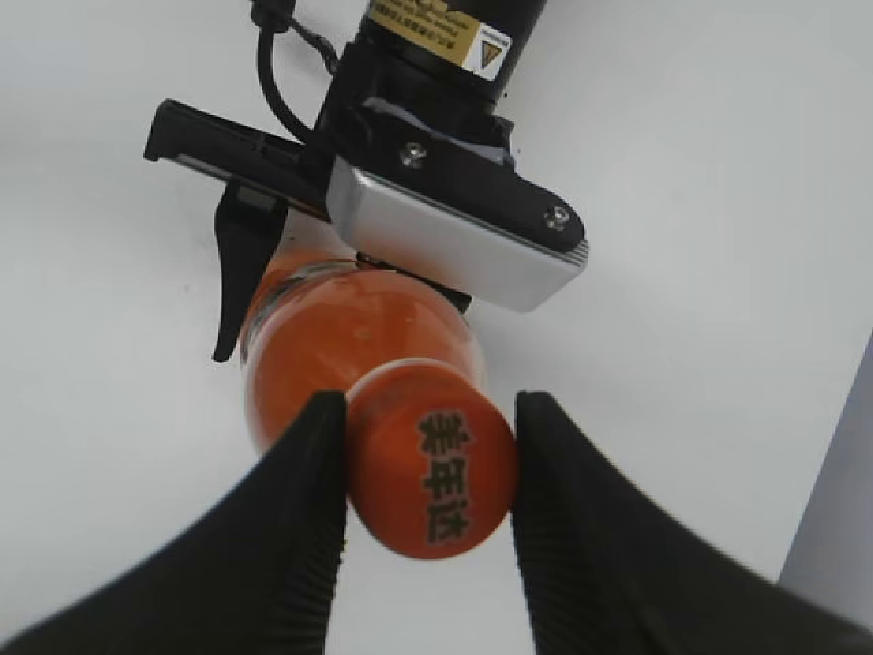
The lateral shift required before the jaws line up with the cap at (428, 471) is 0.1cm to the left.
